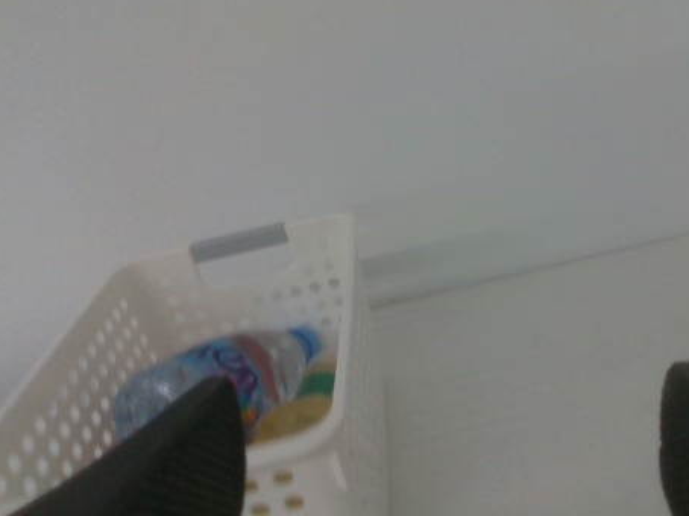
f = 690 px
In the gripper's forward direction, the gap from the tips to the blue cap measures 35.6 cm.
Relative to the camera, the bottle seen at 260,358 sits at a depth of 42.9 cm.
Taken left-right from the claw, the bottle seen at 260,358 is located 11.1 cm left.
Seen from the wrist camera, the blue cap is offset from the fingertips by 9.9 cm left.
